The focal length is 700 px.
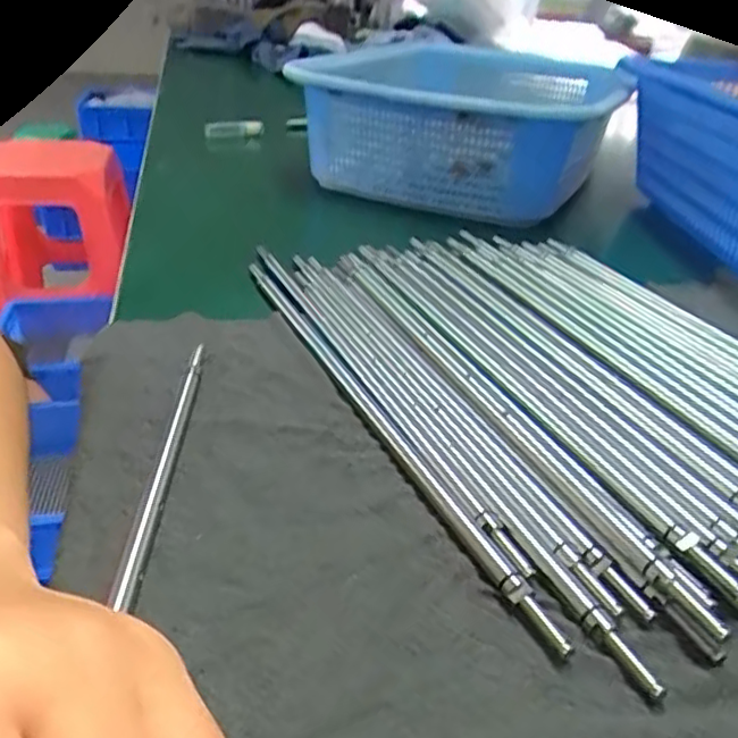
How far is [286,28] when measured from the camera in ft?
3.288

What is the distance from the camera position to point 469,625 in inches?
7.85

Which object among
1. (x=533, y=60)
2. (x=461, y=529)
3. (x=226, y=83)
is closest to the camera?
(x=461, y=529)

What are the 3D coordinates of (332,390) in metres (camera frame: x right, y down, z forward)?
(-0.016, 0.009, 0.300)

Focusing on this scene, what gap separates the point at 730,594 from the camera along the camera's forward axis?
0.209 metres

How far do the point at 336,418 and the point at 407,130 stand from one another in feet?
0.859

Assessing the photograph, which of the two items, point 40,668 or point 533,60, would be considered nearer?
point 40,668

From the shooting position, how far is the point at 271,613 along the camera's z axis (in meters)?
0.198

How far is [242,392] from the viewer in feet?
0.960

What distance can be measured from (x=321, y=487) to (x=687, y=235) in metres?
0.368

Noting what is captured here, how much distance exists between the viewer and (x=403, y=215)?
1.638 ft

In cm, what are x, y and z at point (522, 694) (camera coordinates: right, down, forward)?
(4.0, 8.5, 18.3)

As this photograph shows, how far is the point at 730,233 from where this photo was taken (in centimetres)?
43.2

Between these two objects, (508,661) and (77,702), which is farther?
(508,661)

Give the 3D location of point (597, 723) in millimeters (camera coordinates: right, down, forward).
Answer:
(57, 89, 176)

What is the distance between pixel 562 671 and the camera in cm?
19.0

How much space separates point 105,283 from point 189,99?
17.67 inches

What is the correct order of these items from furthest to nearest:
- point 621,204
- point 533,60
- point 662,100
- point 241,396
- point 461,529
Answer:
point 533,60, point 621,204, point 662,100, point 241,396, point 461,529

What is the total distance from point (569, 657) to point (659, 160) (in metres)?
0.422

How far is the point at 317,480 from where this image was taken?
250mm

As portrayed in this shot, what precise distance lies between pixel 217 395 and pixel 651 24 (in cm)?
91.2

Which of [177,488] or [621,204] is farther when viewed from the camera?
[621,204]

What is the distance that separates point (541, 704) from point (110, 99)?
1.849 m
